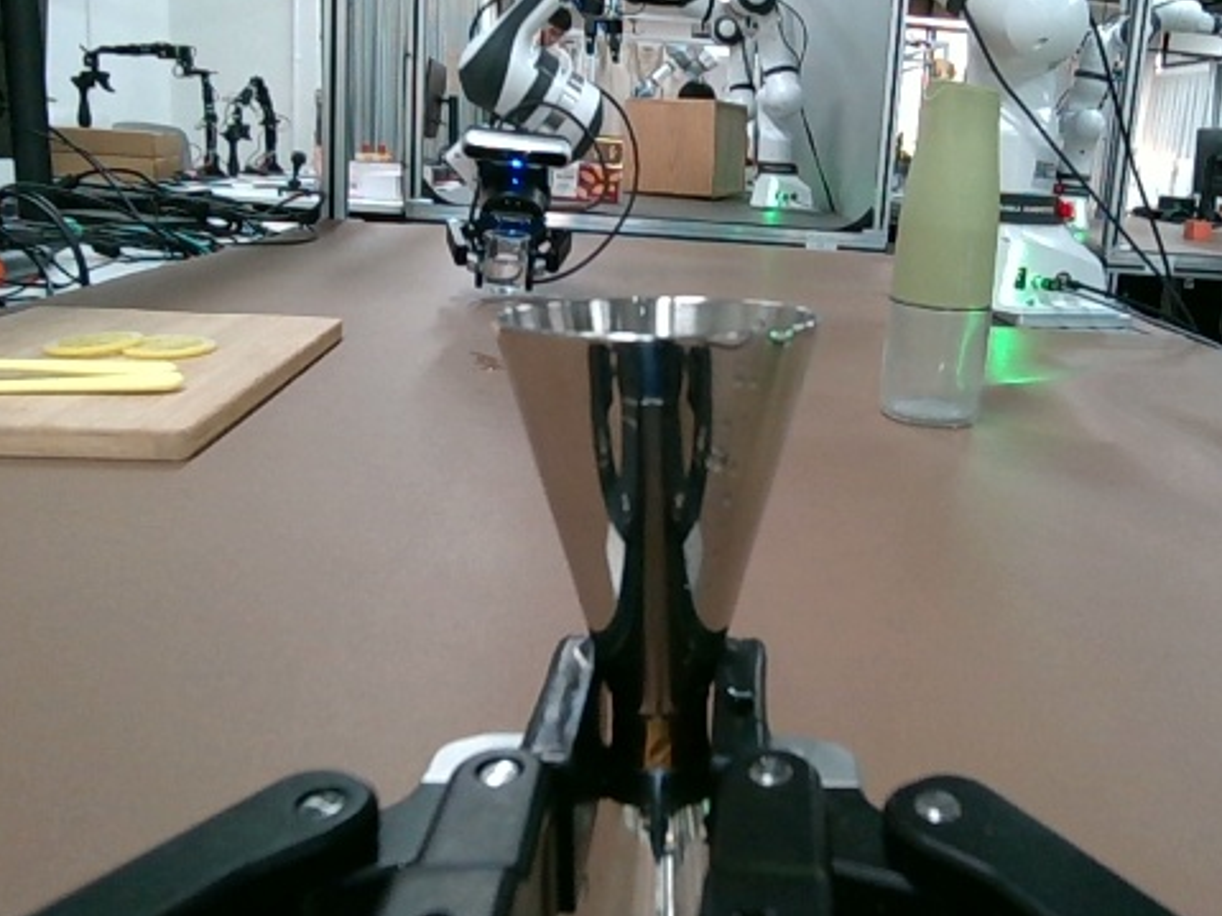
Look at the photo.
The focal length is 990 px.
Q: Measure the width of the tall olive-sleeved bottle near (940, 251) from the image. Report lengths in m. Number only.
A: 0.066
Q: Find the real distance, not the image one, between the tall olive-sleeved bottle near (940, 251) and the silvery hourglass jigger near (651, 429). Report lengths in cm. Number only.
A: 57.7
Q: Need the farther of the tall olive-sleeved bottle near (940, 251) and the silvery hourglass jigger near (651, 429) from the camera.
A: tall olive-sleeved bottle
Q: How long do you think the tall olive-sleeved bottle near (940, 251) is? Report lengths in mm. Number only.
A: 233
